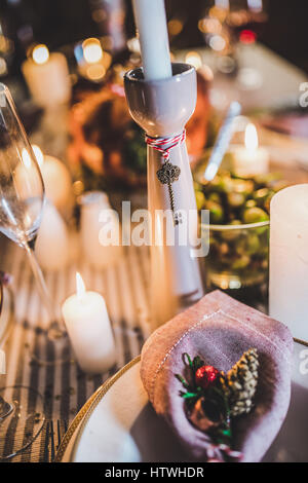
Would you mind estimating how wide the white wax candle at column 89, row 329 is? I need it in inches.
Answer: ~1.6in.
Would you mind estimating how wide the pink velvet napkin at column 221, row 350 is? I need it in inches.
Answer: ~4.7in.
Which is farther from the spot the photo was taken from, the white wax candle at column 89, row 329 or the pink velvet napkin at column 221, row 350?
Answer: The white wax candle.
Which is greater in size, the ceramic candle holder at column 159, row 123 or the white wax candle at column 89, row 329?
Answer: The ceramic candle holder.
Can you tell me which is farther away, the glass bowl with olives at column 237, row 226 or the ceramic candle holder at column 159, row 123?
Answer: The glass bowl with olives.
